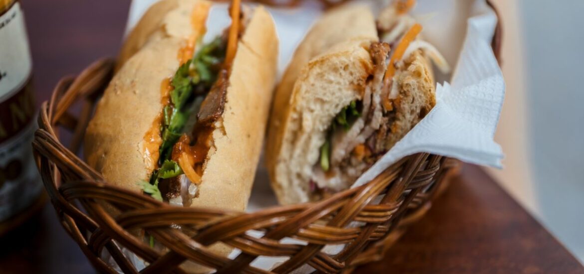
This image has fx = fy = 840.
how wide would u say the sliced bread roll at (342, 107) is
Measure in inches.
My estimate is 2.7 in.

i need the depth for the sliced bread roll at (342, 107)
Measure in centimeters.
I'd say 44.2 cm.

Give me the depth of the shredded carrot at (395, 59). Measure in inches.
It's roughly 17.0 in from the lens.

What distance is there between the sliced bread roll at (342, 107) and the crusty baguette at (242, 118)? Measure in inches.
They're about 2.1 in apart.

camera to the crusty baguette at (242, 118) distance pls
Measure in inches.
Maybe 17.2 in.

